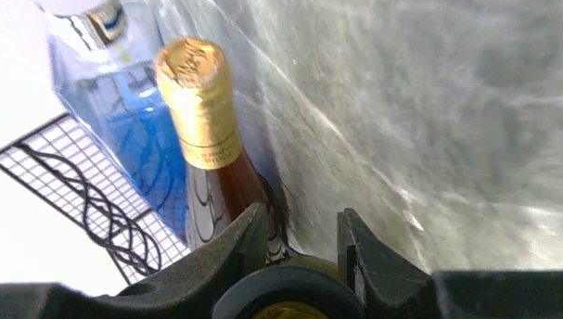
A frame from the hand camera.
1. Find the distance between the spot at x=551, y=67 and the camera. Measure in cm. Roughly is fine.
The spot at x=551, y=67 sits about 8cm away.
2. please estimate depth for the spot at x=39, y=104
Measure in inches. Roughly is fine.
I'd say 17in.
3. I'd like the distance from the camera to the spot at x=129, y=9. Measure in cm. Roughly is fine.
The camera is 23cm from the spot at x=129, y=9.
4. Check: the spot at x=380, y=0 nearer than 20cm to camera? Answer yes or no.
Yes.
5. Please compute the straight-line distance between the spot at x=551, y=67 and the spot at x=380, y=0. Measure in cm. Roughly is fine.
I get 5cm.
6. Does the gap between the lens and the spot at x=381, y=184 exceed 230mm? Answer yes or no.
No.
